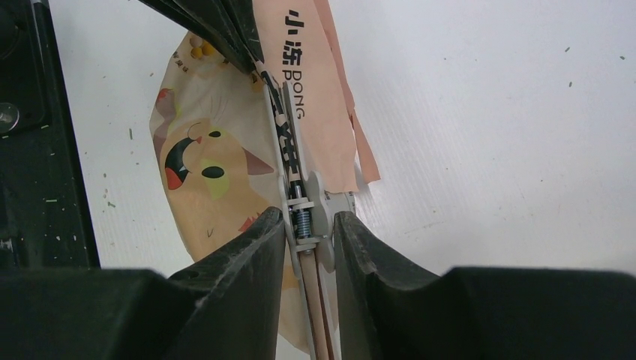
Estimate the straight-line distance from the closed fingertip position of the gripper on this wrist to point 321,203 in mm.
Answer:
8

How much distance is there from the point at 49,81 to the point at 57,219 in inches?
5.40

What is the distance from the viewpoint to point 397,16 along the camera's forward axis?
329mm

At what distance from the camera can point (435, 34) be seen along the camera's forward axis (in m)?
0.325

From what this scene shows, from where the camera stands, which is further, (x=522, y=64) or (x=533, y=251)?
(x=522, y=64)

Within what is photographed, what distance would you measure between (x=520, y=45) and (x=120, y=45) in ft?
1.326

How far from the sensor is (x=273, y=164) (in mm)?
180

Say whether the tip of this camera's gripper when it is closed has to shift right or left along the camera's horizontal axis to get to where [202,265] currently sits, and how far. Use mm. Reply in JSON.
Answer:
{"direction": "left", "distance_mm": 26}

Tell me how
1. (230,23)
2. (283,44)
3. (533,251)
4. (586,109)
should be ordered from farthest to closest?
(586,109)
(533,251)
(283,44)
(230,23)

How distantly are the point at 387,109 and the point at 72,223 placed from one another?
31.0 centimetres

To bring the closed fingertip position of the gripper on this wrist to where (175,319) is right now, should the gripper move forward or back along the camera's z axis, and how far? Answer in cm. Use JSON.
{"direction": "back", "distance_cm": 11.2}

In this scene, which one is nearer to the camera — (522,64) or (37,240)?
(37,240)

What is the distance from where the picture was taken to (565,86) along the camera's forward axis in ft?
1.030

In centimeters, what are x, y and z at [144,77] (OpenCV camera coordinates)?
(-16.9, -10.0, 31.8)

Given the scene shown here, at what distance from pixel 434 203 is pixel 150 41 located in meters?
0.321

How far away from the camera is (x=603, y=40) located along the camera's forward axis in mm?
323

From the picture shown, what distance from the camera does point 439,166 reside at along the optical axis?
0.983 feet

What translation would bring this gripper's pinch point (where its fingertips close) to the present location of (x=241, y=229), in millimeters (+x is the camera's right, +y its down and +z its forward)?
(-41, 12, 38)

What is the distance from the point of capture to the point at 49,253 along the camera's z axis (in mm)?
285

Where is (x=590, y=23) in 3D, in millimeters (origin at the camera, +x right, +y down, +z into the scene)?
(280, -158, 326)

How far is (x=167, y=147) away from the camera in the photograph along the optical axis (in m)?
0.194

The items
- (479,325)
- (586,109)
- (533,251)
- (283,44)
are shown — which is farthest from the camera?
(586,109)

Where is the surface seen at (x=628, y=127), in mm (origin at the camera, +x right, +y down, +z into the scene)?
(298, -48, 306)

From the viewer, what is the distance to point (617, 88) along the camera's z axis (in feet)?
1.027

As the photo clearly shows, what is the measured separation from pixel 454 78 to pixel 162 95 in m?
0.264

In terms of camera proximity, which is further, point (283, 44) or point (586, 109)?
point (586, 109)

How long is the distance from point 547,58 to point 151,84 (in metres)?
0.394
